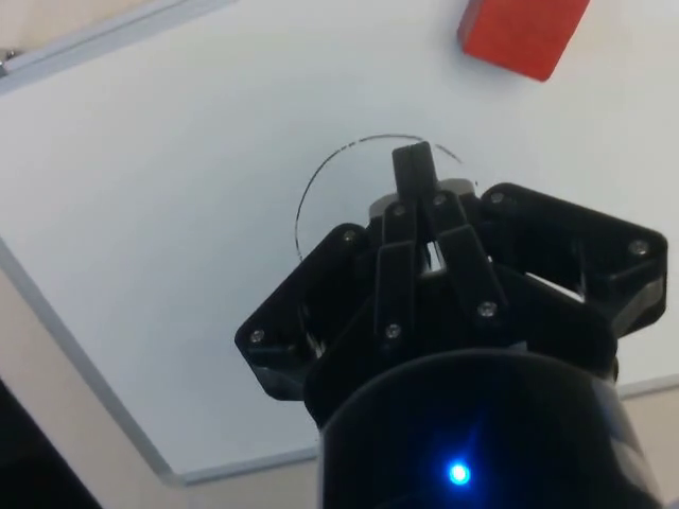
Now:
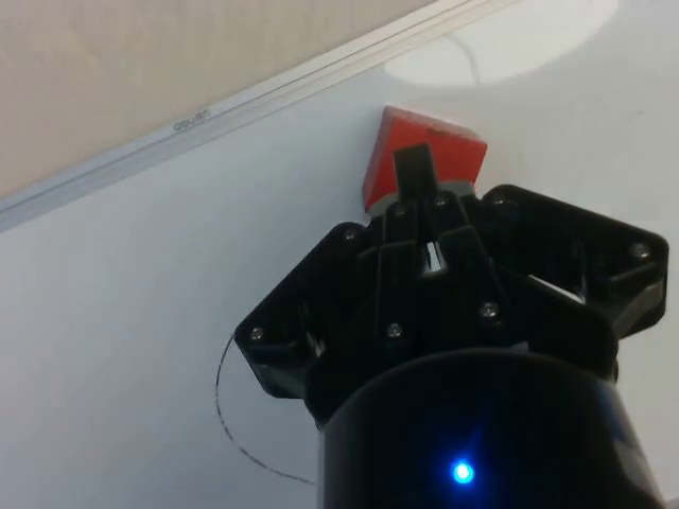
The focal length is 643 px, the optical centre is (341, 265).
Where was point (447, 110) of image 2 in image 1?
out of view
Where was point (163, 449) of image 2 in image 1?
[243, 276]
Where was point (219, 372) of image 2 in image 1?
[298, 209]
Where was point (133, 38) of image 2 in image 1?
out of view
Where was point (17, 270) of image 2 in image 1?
[120, 95]
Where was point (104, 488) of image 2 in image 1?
[188, 307]
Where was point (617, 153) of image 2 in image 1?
out of view
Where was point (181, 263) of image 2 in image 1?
[272, 99]
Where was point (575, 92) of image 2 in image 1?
out of view
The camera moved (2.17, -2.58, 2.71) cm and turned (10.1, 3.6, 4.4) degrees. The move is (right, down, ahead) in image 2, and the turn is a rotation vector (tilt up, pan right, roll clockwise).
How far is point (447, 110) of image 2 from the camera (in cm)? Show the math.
Same point in image 1: out of view, so can't triangulate
Depth by eye ≈ 35.0 cm
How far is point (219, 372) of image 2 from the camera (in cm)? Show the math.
Same point in image 1: (298, 209)
Lens distortion: small
Corrected for the turn = (298, 209) rotated by (-10.1, -3.6, -4.4) degrees = (257, 328)
Shift in y = 328 - 372 = -44 px
Pixels from centre = 328 - 265 = 63 px
Depth = (focal length * move down - pixels from centre * move ahead) / shift = (643 * (-2.58) - 63 * 2.71) / (-44) = (-1658.94 - 170.73) / (-44) = -1829.67 / (-44) = 41.6 cm
